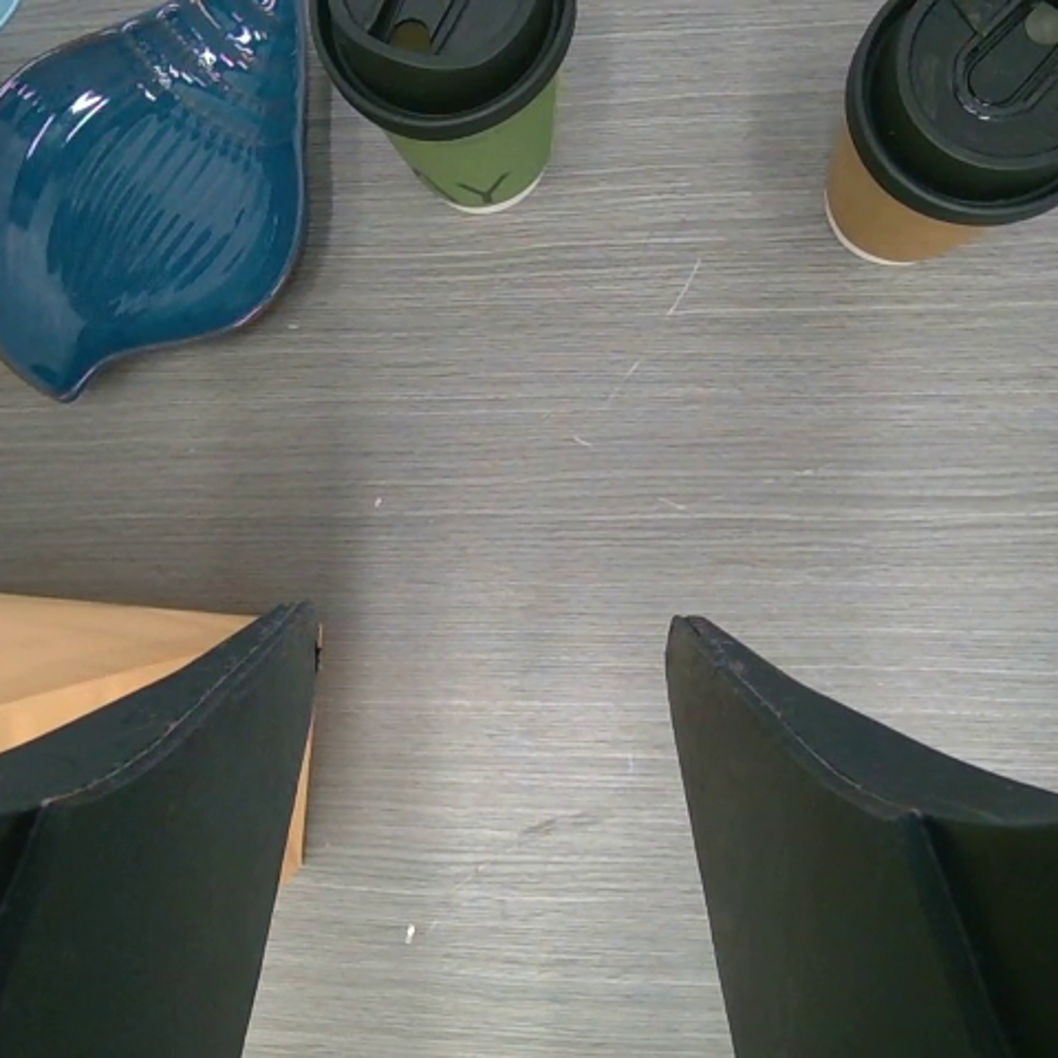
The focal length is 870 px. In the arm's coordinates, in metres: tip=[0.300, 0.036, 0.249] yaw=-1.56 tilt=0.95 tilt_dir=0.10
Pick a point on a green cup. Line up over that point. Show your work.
Green cup: at (452, 78)
Where the gripper would land: (560, 606)
Offset right in the image ~ -0.028 m
Offset up in the image ~ 0.168 m
Image right, in the arm's axes = (cos(yaw), sin(yaw)) = (cos(-1.56), sin(-1.56)) = (0.011, -1.000)
Image up, in the arm's axes = (-sin(yaw), cos(yaw)) = (1.000, 0.011)
Move = offset right * image right + offset up * image up = -0.028 * (0.011, -1.000) + 0.168 * (1.000, 0.011) = (0.168, 0.030) m
New position = tip + move = (0.300, 0.036) + (0.168, 0.030) = (0.468, 0.066) m
Length of the move = sqrt(0.168**2 + 0.030**2) = 0.171 m
Lined up before the move (within 0.02 m)? 0.171 >= 0.02, so no
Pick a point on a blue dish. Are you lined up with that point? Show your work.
Blue dish: at (131, 210)
Where the gripper would land: (560, 606)
Offset right in the image ~ -0.196 m
Offset up in the image ~ 0.178 m
Image right, in the arm's axes = (cos(yaw), sin(yaw)) = (cos(-1.56), sin(-1.56)) = (0.011, -1.000)
Image up, in the arm's axes = (-sin(yaw), cos(yaw)) = (1.000, 0.011)
Move = offset right * image right + offset up * image up = -0.196 * (0.011, -1.000) + 0.178 * (1.000, 0.011) = (0.176, 0.198) m
New position = tip + move = (0.300, 0.036) + (0.176, 0.198) = (0.476, 0.234) m
Length of the move = sqrt(0.176**2 + 0.198**2) = 0.265 m
Lined up (within 0.02 m)? 0.265 >= 0.02, so no
